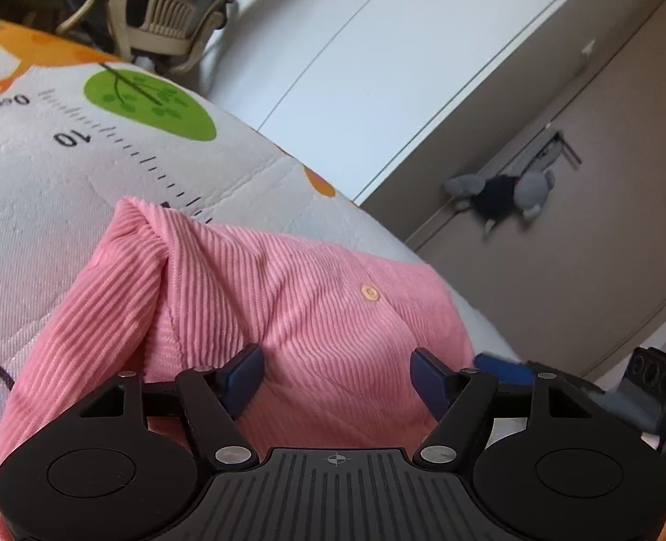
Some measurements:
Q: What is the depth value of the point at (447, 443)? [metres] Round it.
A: 0.06 metres.
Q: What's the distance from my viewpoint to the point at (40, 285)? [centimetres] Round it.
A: Close to 12 centimetres.
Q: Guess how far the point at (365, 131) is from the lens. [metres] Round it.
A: About 0.76 metres from the camera.
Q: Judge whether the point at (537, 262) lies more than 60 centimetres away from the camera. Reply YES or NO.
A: YES
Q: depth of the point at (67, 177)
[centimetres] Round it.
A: About 16 centimetres.
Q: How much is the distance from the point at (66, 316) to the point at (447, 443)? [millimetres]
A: Close to 123 millimetres.
